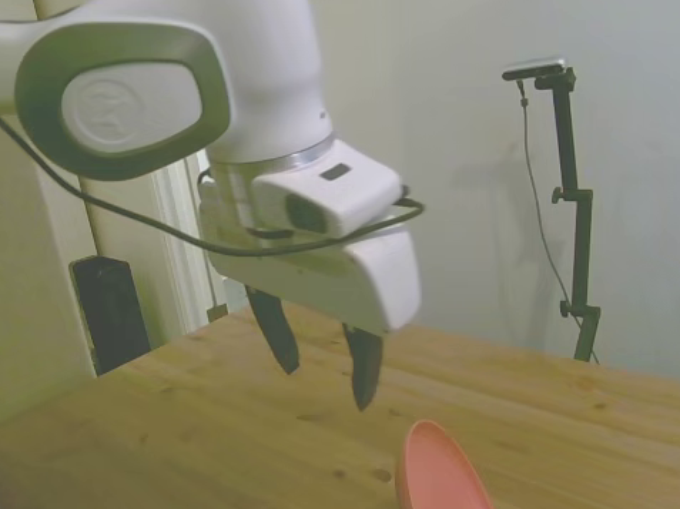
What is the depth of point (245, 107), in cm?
33.4
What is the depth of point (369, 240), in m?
0.347
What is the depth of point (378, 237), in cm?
35.1
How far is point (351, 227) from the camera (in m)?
0.338
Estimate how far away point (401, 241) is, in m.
0.364
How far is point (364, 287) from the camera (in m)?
0.365
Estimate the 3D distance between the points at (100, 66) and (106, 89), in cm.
1.2
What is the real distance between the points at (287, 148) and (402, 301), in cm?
12.5
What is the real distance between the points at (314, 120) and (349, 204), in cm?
6.5
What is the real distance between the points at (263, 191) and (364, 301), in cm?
9.9
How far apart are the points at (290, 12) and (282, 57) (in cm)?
2.6
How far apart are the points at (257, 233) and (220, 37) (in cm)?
13.6
